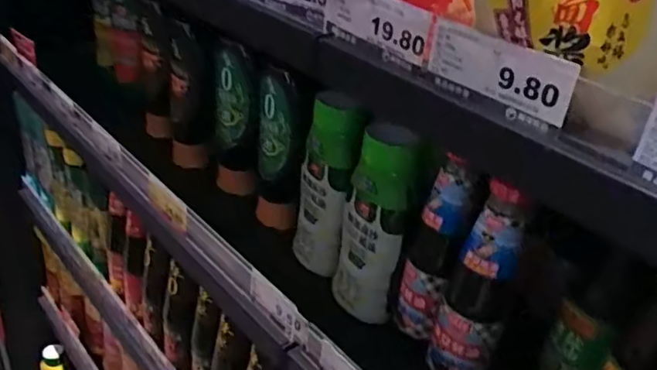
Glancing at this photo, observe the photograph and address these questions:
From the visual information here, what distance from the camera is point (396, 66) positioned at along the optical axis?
1.268ft

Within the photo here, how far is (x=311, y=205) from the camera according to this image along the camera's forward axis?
25.50 inches

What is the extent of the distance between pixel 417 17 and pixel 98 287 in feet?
2.82

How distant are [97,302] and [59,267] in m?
0.35

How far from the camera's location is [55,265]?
1357 mm

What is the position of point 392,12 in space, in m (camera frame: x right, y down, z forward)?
(0.039, -0.106, 0.372)

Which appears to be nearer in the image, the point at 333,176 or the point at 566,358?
the point at 566,358

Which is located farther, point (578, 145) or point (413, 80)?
point (413, 80)

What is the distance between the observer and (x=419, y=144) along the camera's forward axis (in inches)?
21.17

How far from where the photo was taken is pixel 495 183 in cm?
46.1

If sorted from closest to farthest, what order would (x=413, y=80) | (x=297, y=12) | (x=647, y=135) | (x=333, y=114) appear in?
(x=647, y=135), (x=413, y=80), (x=297, y=12), (x=333, y=114)

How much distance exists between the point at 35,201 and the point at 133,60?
0.51 m

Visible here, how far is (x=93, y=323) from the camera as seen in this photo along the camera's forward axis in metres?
1.29

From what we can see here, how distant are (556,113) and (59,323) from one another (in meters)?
1.37

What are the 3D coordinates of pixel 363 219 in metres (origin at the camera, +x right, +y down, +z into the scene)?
(0.034, 0.033, 0.577)

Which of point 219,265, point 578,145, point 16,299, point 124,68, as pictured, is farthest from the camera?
point 16,299

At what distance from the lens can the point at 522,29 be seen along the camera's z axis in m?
0.31

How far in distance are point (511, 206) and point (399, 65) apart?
0.15 metres

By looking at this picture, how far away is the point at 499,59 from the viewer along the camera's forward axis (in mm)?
319

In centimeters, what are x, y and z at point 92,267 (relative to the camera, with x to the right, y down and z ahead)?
(-40.7, 14.2, 103.8)

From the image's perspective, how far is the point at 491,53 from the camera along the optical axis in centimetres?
32.1

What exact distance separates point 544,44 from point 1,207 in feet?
4.49
